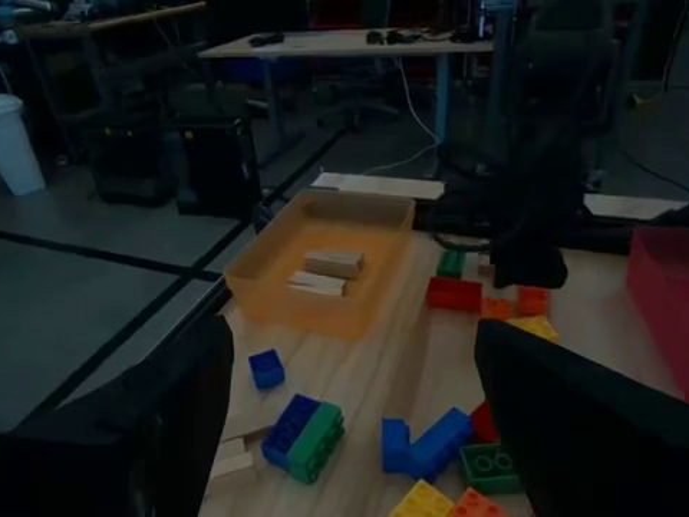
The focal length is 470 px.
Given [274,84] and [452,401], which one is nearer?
[452,401]

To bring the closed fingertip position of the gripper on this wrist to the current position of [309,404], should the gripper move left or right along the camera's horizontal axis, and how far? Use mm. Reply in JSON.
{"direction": "left", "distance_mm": 38}

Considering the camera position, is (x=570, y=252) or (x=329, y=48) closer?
(x=570, y=252)

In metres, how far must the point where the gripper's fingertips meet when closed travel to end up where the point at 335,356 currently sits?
0.42

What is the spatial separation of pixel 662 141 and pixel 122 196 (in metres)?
3.49

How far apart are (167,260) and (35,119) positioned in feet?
6.65

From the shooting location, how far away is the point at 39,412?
151.0cm

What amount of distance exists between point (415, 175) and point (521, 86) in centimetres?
250.5

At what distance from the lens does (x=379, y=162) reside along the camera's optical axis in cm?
308.5

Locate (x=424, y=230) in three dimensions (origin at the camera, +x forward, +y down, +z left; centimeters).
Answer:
(73.9, -4.4, -12.4)

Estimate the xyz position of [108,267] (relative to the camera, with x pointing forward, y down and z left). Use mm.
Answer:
(2259, 47, 1183)

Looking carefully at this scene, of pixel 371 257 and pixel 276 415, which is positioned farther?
pixel 371 257

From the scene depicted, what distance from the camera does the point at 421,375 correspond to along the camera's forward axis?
492 millimetres

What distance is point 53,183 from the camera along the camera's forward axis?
10.662ft

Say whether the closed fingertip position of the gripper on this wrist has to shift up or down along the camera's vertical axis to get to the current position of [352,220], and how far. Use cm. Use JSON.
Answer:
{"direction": "up", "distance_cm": 8.1}

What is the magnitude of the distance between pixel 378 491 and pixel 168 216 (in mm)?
2583

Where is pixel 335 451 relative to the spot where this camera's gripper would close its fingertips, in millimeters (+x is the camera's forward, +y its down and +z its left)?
(311, 156, 13)

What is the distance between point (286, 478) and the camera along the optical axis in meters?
0.40

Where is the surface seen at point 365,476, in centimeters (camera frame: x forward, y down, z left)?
(39.9, 18.8, -1.8)

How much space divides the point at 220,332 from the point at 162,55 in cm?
387.6

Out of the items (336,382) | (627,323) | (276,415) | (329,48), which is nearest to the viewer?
(276,415)

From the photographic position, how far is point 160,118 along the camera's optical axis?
105.55 inches

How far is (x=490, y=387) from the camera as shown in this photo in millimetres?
102

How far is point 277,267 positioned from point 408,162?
2.51 metres

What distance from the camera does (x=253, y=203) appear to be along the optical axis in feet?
8.67

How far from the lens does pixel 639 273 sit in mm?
553

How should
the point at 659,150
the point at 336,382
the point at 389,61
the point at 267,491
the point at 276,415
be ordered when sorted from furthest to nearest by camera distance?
the point at 389,61, the point at 659,150, the point at 336,382, the point at 276,415, the point at 267,491
